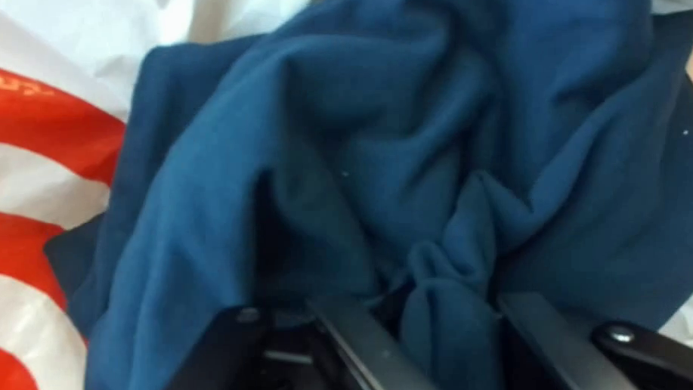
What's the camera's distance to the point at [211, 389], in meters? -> Close to 0.094 m.
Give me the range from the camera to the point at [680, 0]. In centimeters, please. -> About 16.1 cm from the camera.
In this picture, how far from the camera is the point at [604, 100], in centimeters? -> Its depth is about 14.5 cm.
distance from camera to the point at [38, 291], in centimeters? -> Somewhere near 19.0 cm.
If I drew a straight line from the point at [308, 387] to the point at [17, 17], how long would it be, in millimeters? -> Roughly 142 mm.
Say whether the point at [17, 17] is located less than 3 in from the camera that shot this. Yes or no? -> No.
